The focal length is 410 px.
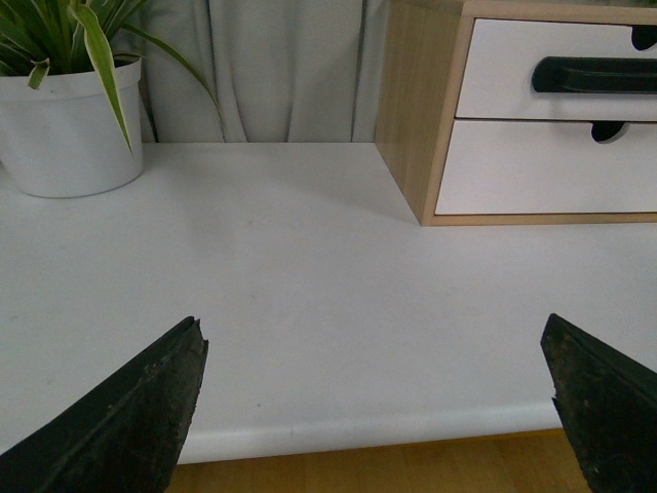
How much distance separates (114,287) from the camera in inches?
13.72

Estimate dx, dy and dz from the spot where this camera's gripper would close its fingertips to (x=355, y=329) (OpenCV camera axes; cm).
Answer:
(1.1, 4.0, 21.0)

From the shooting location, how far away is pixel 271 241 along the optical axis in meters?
0.416

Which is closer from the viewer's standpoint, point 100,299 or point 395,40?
point 100,299

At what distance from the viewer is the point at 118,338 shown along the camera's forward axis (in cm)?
29.7

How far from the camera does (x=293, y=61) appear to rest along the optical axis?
1.898 feet

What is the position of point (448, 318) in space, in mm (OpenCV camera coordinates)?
(95, 52, 323)

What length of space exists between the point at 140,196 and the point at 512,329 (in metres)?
0.433

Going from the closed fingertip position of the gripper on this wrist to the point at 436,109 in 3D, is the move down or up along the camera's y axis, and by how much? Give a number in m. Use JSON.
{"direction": "up", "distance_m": 0.152}

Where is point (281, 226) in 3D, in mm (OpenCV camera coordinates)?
(-50, -28, 443)

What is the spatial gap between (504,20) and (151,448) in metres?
0.381

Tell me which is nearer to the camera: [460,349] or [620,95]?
[460,349]

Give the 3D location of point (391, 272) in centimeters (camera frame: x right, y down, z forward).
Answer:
(5.8, 1.8, 37.4)

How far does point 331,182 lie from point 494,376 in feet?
1.108

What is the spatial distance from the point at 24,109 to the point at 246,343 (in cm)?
34.0

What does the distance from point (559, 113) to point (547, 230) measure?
0.416 feet

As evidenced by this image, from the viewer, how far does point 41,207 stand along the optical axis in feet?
1.530

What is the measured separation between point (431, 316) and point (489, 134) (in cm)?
18.7

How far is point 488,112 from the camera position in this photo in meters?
0.372

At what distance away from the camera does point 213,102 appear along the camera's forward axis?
1.985ft

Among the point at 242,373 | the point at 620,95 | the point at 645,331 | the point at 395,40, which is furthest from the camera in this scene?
the point at 395,40

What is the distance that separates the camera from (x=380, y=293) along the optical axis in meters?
0.349

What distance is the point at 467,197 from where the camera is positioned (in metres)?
0.425

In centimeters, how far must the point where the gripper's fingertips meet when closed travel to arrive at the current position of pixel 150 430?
5.3

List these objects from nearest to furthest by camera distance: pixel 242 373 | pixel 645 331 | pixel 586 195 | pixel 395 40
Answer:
pixel 242 373, pixel 645 331, pixel 586 195, pixel 395 40

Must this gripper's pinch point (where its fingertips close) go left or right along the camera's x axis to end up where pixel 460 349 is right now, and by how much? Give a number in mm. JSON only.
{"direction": "right", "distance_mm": 85}

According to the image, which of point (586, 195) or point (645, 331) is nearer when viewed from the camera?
point (645, 331)
